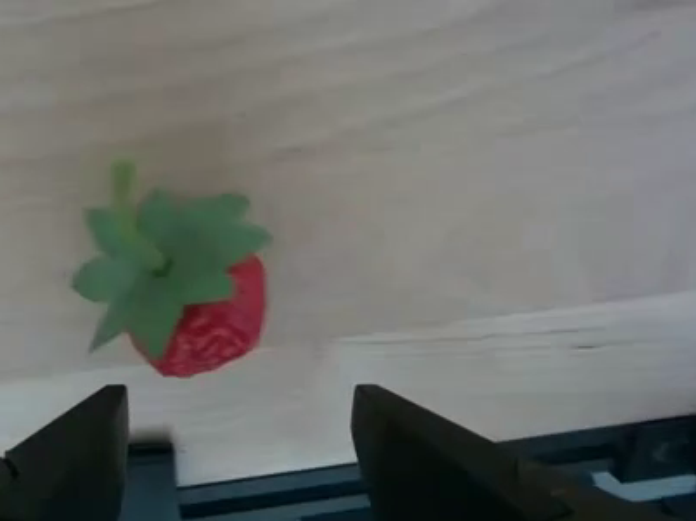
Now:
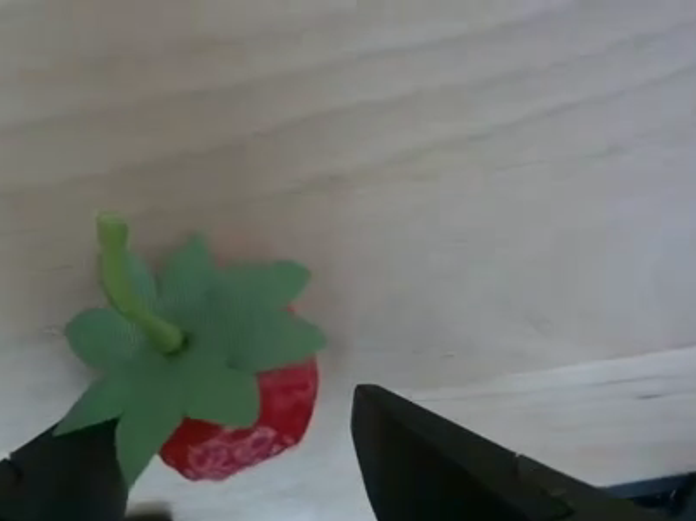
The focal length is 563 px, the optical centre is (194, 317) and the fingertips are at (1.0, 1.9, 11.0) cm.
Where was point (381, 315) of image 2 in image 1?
[338, 265]
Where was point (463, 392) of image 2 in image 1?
[414, 335]
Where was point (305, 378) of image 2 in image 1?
[253, 278]
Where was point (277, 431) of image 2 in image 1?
[233, 332]
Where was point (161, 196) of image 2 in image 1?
[164, 160]
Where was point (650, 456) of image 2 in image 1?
[588, 404]
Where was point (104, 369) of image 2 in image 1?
[110, 300]
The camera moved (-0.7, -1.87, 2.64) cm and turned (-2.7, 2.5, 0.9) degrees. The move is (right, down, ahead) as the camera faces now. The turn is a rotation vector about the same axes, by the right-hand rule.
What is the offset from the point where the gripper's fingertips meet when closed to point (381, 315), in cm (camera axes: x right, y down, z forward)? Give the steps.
Match in image 1: (338, 265)
Lens distortion: small
With the camera's turn undone = (338, 265) rotated by (2.7, -2.5, -0.9) degrees = (312, 237)
Disparity in y = 237 − 315 = -78 px
Pixels from centre = 237 − 317 = -80 px
Depth = (focal length × move down − pixels from centre × move ahead) / disparity = (563 × (-1.87) − (-80) × 2.64) / (-78) = (-1052.81 − (-211.2)) / (-78) = -841.61 / (-78) = 10.8 cm
Right of the camera = (x − centre x) × depth / focal length = (381 − 194) × 10.8 / 563 = 3.6 cm
Down from the camera = (y − centre y) × depth / focal length = (315 − 317) × 10.8 / 563 = 0.0 cm
Offset = (right, down, depth) − fingertips = (3.6, 0.0, 10.8) − (1.0, 1.9, 11.0) = (2.6, -1.9, -0.2) cm
If I closed now, would that point be between the fingertips? no
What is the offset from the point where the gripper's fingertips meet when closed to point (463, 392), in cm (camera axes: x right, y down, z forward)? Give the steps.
Match in image 1: (414, 335)
Lens distortion: small
With the camera's turn undone = (414, 335) rotated by (2.7, -2.5, -0.9) degrees = (386, 305)
Disparity in y = 305 − 392 = -87 px
Pixels from centre = 305 − 317 = -12 px
Depth = (focal length × move down − pixels from centre × move ahead) / disparity = (563 × (-1.87) − (-12) × 2.64) / (-87) = (-1052.81 − (-31.68)) / (-87) = -1021.13 / (-87) = 11.7 cm
Right of the camera = (x − centre x) × depth / focal length = (463 − 194) × 11.7 / 563 = 5.6 cm
Down from the camera = (y − centre y) × depth / focal length = (392 − 317) × 11.7 / 563 = 1.6 cm
Offset = (right, down, depth) − fingertips = (5.6, 1.6, 11.7) − (1.0, 1.9, 11.0) = (4.6, -0.3, 0.7) cm
If I closed now, would that point be between the fingertips? maybe
